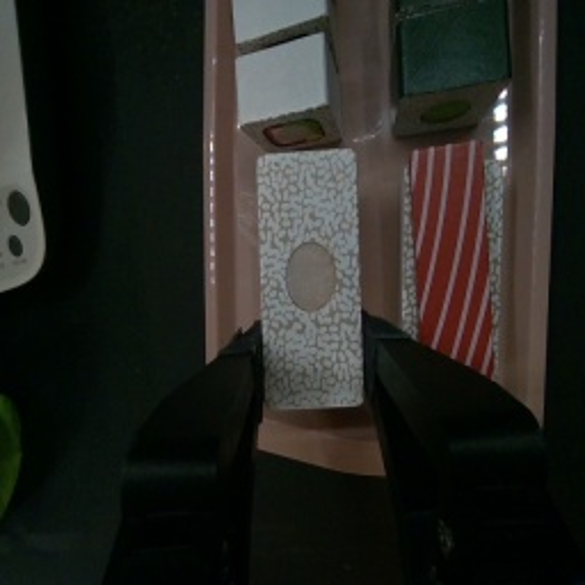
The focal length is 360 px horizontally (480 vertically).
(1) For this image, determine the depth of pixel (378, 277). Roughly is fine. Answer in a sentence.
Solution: Seen from the camera, pixel (378, 277) lies at a depth of 17 cm.
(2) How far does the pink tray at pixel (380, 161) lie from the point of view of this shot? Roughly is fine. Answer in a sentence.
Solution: Measured from the camera, the pink tray at pixel (380, 161) is 16 cm away.
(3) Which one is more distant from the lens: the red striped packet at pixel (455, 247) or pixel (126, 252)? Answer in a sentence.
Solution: Of the pair the red striped packet at pixel (455, 247) and pixel (126, 252), the one farther out is pixel (126, 252).
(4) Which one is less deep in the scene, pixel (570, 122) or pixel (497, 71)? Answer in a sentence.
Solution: In the comparison between pixel (570, 122) and pixel (497, 71), the closer to the camera is pixel (497, 71).
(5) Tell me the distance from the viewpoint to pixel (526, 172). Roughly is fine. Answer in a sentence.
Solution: Along the camera's viewing axis, pixel (526, 172) is 15 cm out.
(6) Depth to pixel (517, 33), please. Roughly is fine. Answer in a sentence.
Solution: The range from the camera to pixel (517, 33) is 15 cm.
